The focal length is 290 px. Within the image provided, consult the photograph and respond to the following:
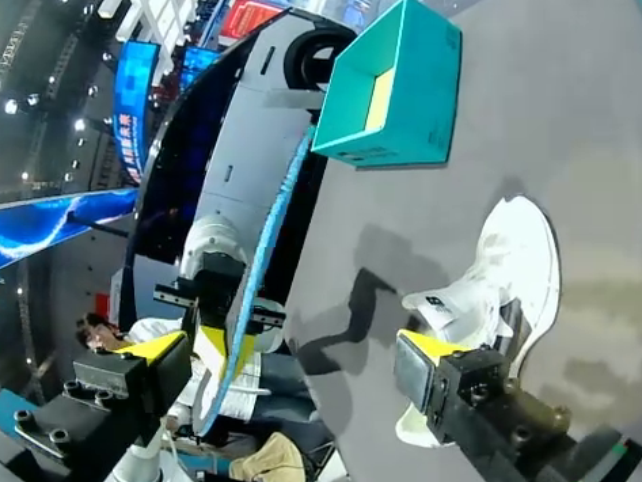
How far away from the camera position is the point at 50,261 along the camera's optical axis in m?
3.97

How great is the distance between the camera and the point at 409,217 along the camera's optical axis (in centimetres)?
52.4

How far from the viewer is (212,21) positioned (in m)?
4.47

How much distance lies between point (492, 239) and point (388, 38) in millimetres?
523

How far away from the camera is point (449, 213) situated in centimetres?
42.5

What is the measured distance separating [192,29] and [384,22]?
6277 mm

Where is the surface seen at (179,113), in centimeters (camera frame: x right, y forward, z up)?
(-129.2, 225.6, 119.5)

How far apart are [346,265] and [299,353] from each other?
0.34 m

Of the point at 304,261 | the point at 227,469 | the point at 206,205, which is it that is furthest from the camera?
the point at 206,205

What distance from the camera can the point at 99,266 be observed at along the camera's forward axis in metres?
4.50

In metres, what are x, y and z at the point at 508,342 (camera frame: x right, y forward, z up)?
(0.182, 0.221, -0.097)

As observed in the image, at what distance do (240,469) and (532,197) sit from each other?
2311 mm

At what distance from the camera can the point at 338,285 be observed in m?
0.73

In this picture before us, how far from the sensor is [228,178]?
2462mm

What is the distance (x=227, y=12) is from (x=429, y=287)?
22.201 ft

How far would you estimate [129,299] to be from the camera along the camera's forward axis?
240.4 centimetres

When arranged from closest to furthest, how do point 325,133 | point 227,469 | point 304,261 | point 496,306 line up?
point 496,306 < point 325,133 < point 304,261 < point 227,469

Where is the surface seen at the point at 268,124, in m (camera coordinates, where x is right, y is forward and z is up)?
(-0.476, 2.483, 1.085)

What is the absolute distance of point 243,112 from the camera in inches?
93.41

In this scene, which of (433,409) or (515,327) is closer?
(433,409)

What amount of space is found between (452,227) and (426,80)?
24.5 cm

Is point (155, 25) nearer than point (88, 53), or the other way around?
point (88, 53)

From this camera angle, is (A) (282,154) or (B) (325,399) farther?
(A) (282,154)
